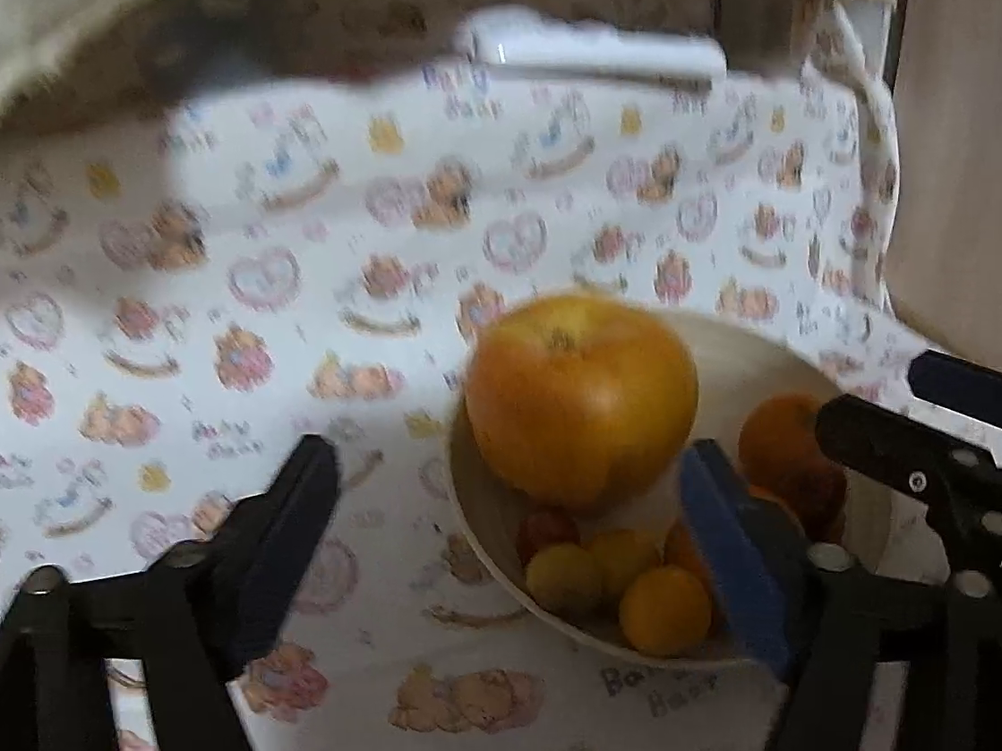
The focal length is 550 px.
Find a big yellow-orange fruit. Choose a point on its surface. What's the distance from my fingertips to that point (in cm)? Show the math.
Where the fingertips would meet: pixel (502, 440), depth ≈ 13.1 cm
Big yellow-orange fruit: pixel (578, 393), depth ≈ 16.8 cm
Forward = object depth − fingertip depth = 16.8 − 13.1 = 3.7 cm
Right of the fingertips ≈ 2.3 cm
Down from the fingertips ≈ -0.5 cm
Straight-line distance = √(forward² + right² + down²) = √(3.7² + 2.3² + (-0.5)²) = 4.4 cm
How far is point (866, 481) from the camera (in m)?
0.20
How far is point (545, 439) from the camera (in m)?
0.17
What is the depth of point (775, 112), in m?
0.33
